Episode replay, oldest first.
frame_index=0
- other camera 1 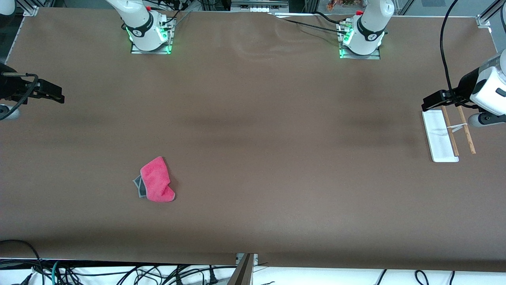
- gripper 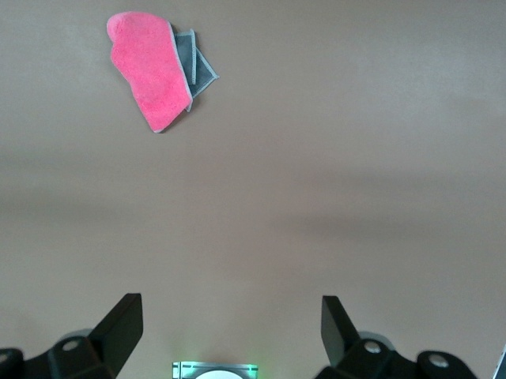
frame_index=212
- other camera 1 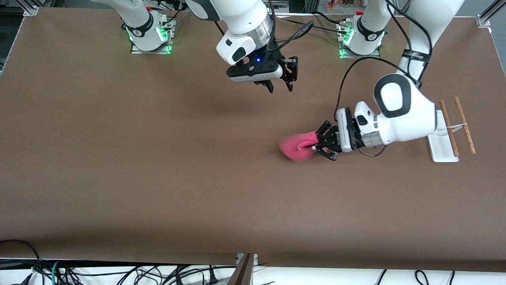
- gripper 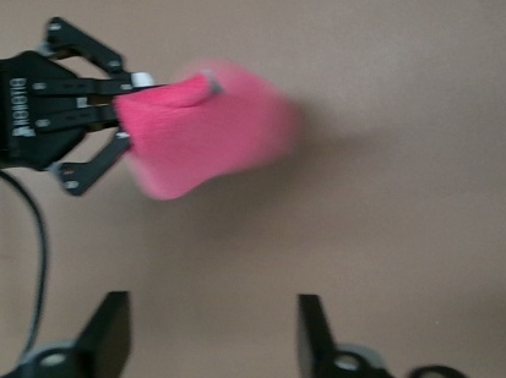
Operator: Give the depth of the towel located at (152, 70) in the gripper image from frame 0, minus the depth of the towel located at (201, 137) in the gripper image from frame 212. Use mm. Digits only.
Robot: 127
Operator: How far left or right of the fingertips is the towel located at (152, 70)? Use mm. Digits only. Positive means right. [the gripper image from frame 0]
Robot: -153
